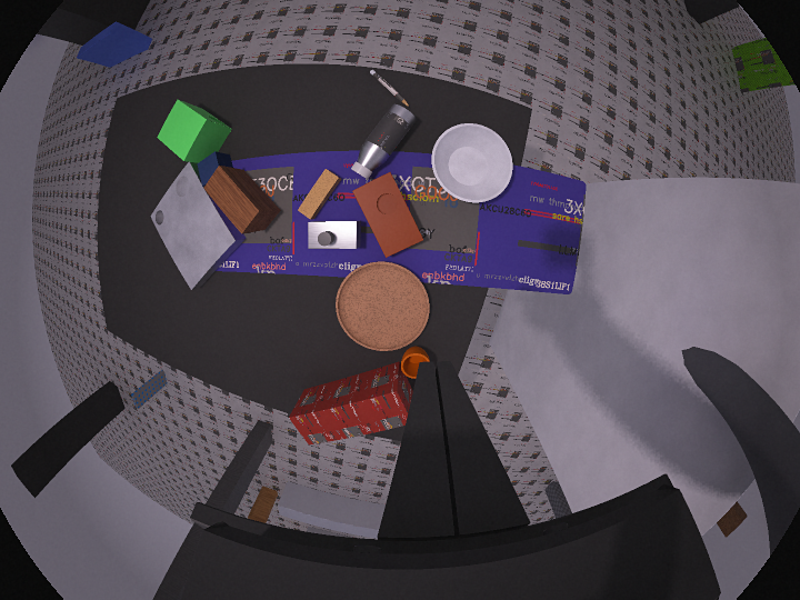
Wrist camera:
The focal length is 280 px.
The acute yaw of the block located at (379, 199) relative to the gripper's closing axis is 66°.
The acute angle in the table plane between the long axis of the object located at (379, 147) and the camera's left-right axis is 55°.
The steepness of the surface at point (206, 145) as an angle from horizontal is 90°.
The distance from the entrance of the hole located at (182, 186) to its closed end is 0.8 cm.
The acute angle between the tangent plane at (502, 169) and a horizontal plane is 56°.
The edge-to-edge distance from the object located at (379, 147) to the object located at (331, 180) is 2.3 cm.
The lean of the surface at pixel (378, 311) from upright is 90°.
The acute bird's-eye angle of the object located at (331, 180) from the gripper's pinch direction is 51°.
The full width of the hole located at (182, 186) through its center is 3.8 cm.
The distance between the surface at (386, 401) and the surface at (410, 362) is 9.4 cm.
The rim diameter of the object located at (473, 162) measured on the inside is 11.1 cm.
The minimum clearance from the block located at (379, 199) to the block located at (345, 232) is 1.3 cm.
